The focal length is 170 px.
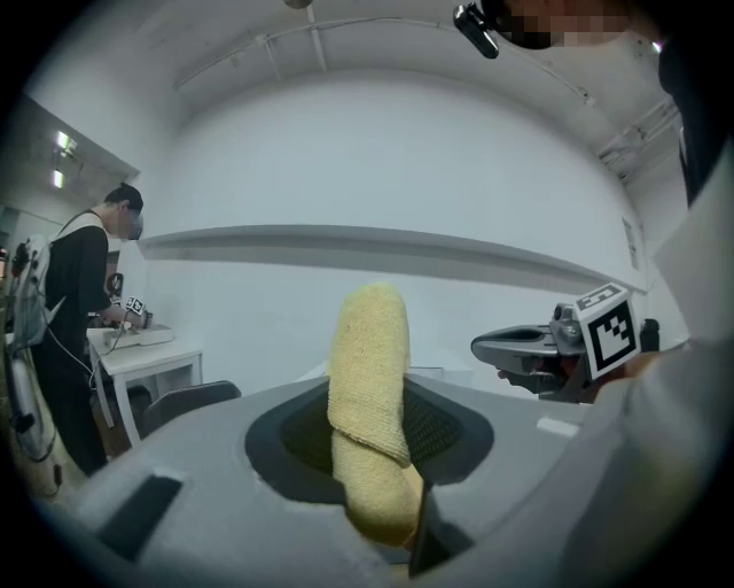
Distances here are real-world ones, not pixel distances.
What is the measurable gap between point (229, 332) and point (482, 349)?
1.177 m

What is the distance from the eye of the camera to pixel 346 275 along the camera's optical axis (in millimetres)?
834

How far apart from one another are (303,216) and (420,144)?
68.3 centimetres

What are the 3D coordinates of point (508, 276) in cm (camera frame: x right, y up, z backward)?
(78.4, 8.8, -80.4)

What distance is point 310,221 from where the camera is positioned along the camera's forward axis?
70.1cm

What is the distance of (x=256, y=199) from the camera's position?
2.409 feet

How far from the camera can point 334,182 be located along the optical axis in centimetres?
70.8

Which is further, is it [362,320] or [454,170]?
[454,170]

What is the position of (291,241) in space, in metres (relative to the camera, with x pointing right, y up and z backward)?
(-0.400, 0.267, -0.858)

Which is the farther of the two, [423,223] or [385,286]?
[423,223]

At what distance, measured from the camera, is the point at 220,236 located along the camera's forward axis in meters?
0.841

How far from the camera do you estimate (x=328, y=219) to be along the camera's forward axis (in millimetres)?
695

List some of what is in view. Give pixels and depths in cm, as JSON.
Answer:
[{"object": "cloth", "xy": [371, 346], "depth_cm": 9.5}]

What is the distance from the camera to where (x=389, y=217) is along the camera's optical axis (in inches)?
26.79

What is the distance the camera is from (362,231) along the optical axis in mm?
728

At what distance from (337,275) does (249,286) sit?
0.516m

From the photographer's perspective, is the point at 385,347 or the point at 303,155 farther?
the point at 303,155

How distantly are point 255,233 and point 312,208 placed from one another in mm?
388
